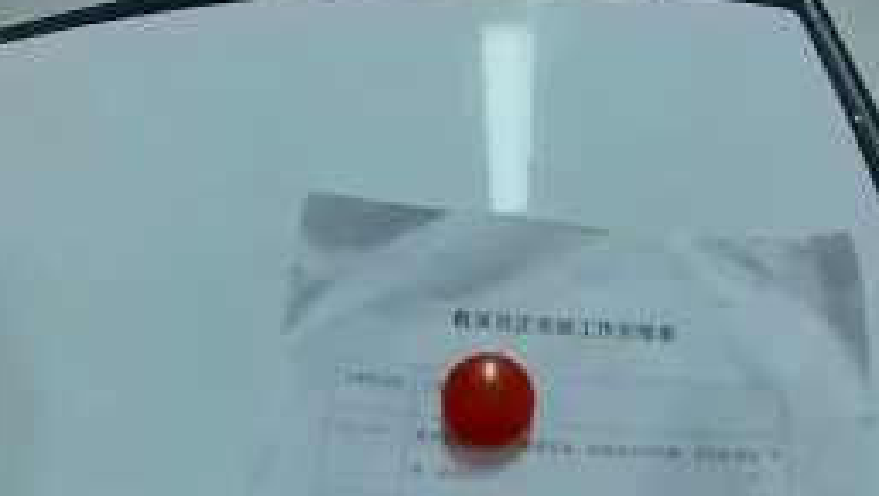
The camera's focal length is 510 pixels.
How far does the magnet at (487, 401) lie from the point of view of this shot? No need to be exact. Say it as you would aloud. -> fifteen centimetres
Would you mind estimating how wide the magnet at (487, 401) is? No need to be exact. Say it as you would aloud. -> three centimetres
